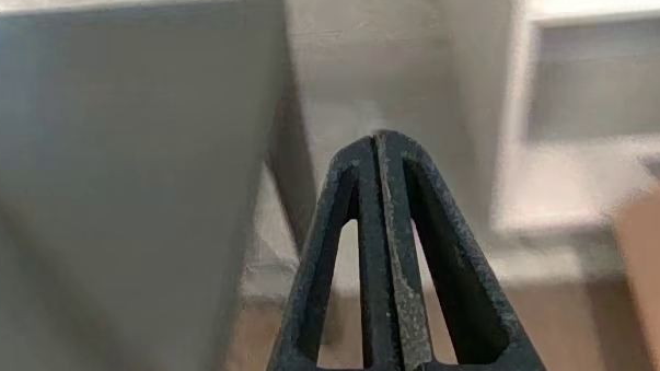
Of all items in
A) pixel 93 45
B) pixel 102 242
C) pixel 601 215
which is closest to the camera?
pixel 102 242

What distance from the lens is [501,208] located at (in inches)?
36.95

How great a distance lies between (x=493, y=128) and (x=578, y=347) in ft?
1.031

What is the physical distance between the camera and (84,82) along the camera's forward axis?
19.65 inches

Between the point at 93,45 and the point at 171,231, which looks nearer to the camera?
the point at 171,231

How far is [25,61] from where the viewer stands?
0.520m

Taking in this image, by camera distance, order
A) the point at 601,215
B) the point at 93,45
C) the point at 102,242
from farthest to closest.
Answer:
the point at 601,215 > the point at 93,45 > the point at 102,242

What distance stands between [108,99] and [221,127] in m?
0.086

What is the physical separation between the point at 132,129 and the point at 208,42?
0.102m

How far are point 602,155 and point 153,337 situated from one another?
0.833 metres

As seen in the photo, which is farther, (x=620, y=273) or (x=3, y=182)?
(x=620, y=273)

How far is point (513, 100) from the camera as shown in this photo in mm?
793

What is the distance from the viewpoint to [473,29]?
103.1 centimetres

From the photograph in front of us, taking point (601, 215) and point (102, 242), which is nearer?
point (102, 242)

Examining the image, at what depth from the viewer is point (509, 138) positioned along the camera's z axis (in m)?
0.838

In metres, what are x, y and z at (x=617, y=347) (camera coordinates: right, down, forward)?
(0.382, 0.216, 0.938)

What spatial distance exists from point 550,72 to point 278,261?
1.751ft

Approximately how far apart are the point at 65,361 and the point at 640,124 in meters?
1.019

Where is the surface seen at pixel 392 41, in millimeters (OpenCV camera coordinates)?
(126, -292, 1433)

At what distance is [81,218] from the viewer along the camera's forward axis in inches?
16.36

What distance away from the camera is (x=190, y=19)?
21.58 inches

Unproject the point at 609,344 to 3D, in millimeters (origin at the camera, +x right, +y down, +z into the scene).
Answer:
(373, 213, 944)

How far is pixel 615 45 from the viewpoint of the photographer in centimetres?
116.3
